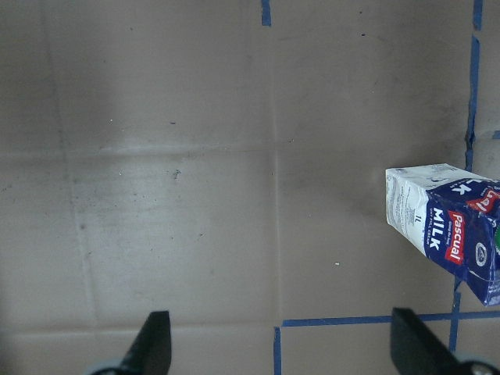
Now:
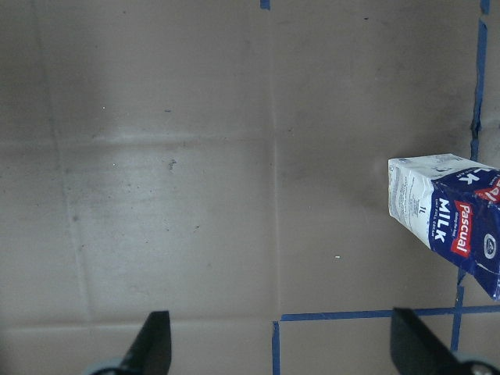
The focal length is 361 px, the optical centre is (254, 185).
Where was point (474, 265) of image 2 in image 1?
[467, 272]
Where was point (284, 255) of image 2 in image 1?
[285, 262]
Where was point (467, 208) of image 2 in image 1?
[460, 217]
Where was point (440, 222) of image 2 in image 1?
[434, 230]
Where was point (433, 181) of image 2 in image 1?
[427, 191]
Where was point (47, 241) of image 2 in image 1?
[55, 249]
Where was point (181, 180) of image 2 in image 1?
[185, 189]
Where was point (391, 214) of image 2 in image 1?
[388, 222]
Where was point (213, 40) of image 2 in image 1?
[217, 55]
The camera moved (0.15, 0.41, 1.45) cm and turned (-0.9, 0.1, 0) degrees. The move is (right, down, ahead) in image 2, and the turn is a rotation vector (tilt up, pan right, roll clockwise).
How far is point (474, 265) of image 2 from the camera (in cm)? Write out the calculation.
Same point in image 1: (467, 272)
Lens distortion: small
Without the rotation = (467, 272) rotated by (0.9, -0.1, 0) degrees = (465, 266)
Disparity in x = 465 − 474 = -9 px, too small to triangulate
Estimated depth ≈ 28.2 cm
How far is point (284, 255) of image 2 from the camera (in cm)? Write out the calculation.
Same point in image 1: (285, 262)
Lens distortion: small
Without the rotation = (285, 262) rotated by (0.9, -0.1, 0) degrees = (284, 256)
Disparity in y = 256 − 255 = 1 px, too small to triangulate
Estimated depth ≈ 45.2 cm
